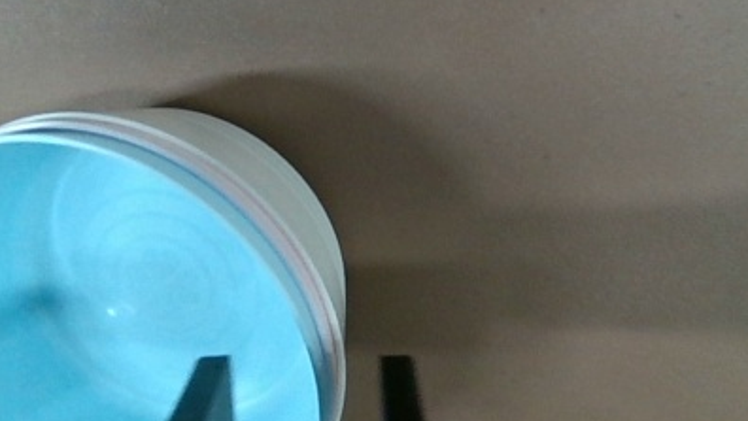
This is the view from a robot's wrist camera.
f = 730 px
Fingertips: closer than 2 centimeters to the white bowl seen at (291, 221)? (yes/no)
no
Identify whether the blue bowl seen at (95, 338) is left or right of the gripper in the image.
left
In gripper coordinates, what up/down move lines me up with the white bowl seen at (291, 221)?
1.5 inches up
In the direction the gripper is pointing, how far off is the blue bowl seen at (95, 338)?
2.3 inches
